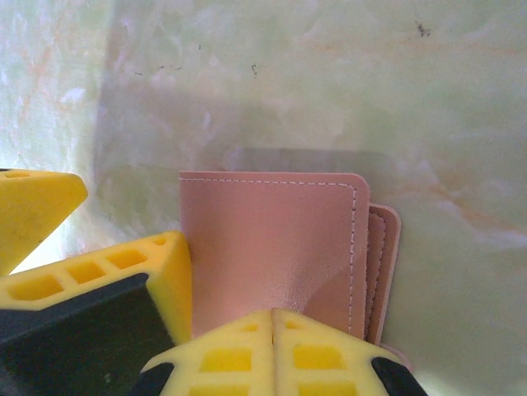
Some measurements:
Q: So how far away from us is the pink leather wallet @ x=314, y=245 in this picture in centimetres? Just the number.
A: 9.5
